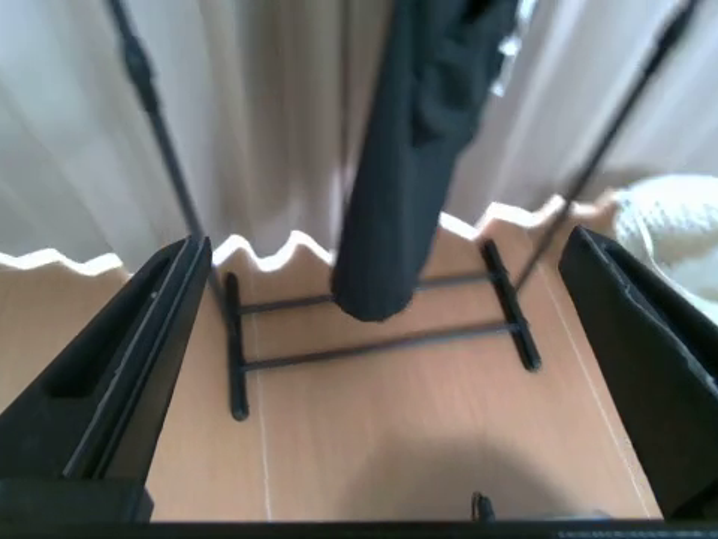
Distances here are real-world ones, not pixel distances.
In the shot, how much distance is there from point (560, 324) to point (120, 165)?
119.7cm

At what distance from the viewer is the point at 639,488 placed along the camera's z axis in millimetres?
1136

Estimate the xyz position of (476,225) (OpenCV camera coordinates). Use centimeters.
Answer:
(36.0, -13.7, 151.7)

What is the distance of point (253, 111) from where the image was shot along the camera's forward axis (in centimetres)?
99.8

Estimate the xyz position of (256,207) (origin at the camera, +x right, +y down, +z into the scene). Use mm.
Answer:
(-257, -156, 1222)

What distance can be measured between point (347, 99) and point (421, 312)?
0.621 meters

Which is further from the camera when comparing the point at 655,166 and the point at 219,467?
the point at 655,166

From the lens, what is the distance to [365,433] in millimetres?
1181

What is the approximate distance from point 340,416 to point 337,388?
2.86 inches

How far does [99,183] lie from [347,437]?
83.6 centimetres

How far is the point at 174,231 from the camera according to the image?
4.287 feet

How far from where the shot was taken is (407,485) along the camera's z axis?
1117 mm

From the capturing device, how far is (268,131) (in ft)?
3.486

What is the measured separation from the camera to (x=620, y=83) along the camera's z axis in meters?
1.143

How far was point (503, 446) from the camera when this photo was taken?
1176mm

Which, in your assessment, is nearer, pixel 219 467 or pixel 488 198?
pixel 219 467

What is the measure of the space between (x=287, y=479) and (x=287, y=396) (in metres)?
0.197

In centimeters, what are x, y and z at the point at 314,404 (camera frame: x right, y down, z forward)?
(-11.0, 33.5, 121.0)

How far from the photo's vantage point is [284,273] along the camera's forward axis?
1420mm

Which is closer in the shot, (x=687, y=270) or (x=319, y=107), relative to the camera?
(x=319, y=107)

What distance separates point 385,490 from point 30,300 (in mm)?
1081
